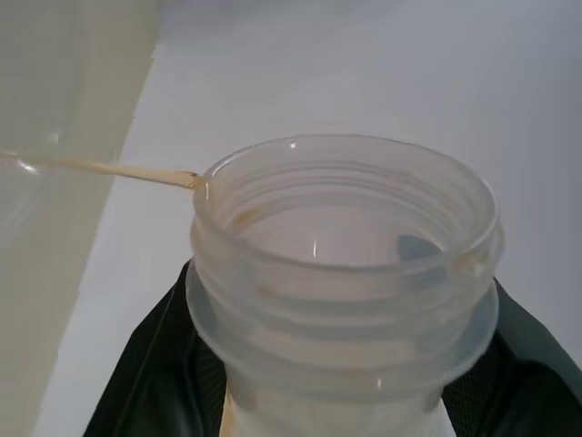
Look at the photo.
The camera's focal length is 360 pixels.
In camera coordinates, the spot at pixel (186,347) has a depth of 6.1 cm.
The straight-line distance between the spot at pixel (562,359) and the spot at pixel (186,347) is 6.9 cm.
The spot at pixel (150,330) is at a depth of 6.3 cm.
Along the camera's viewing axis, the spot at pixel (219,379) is 7.3 cm out.
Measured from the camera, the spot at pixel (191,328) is 6.2 cm away.
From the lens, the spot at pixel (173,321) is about 6.4 cm away.
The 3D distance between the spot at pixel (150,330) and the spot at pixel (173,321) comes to 0.4 cm.
